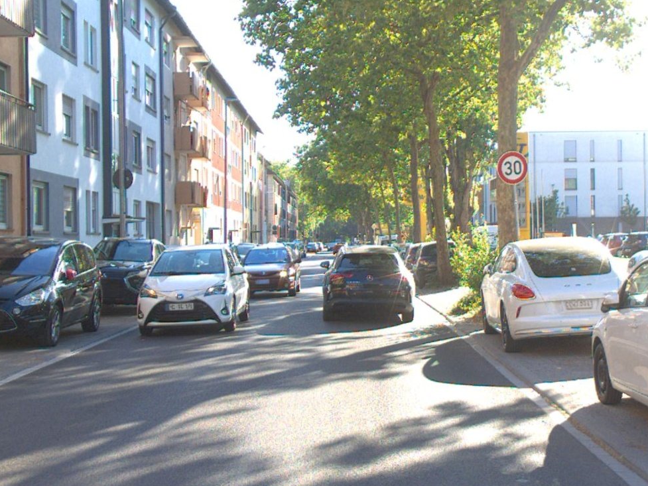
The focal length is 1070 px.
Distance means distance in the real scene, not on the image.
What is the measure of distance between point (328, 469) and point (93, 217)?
3183 cm

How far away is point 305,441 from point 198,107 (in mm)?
53599

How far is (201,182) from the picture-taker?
66.9 meters

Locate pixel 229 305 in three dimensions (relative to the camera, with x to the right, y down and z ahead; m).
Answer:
(-1.66, 1.05, 19.08)

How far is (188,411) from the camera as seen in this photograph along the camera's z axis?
1052 cm

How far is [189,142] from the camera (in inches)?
2219

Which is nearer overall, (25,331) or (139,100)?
(25,331)

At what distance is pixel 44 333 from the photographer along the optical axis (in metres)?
16.8

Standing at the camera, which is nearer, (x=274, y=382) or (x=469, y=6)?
(x=274, y=382)

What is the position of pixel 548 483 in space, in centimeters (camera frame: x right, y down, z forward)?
(153, 156, 721)

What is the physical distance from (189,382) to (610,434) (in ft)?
17.7

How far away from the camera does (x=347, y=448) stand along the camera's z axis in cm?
848

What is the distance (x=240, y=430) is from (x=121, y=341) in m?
10.2

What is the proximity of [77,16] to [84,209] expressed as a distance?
621cm

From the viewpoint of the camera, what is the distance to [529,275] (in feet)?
47.9

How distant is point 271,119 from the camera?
50.2 meters

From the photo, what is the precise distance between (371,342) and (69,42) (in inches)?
890

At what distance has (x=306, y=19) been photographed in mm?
32353

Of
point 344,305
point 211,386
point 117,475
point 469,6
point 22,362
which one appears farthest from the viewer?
point 344,305

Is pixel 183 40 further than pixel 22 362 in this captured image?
Yes

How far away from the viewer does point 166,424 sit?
9720 millimetres

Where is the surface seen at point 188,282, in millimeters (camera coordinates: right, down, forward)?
(-2414, 679, 19250)

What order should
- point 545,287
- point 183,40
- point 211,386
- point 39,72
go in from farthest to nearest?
1. point 183,40
2. point 39,72
3. point 545,287
4. point 211,386
